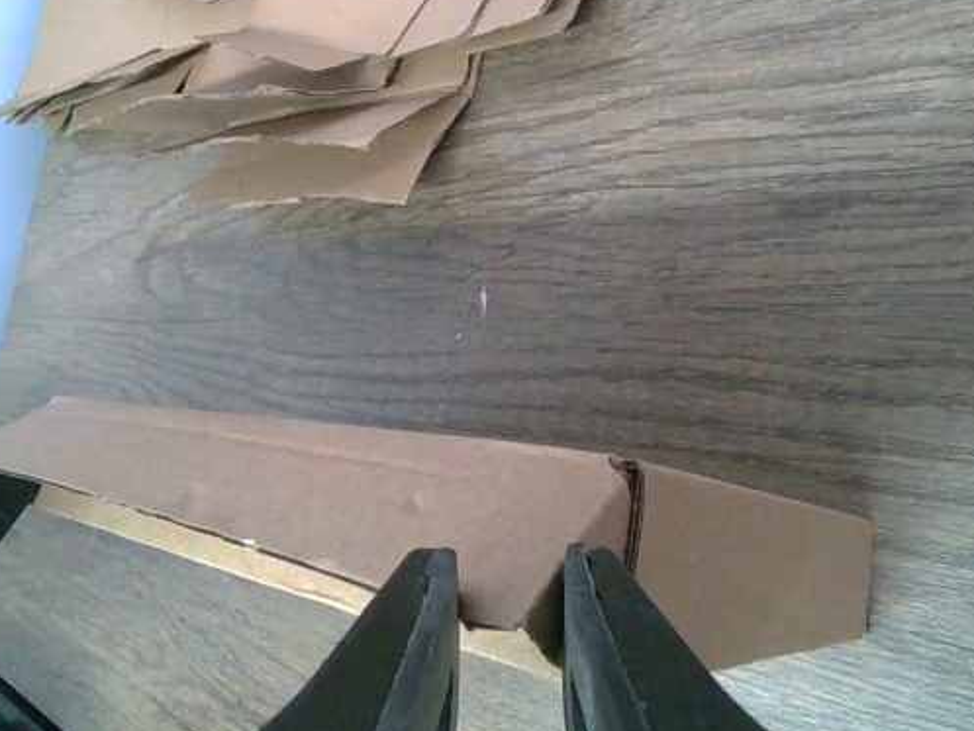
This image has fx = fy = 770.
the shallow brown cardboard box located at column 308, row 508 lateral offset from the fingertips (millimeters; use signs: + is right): -33
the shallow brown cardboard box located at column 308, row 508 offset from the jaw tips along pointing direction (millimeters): 27
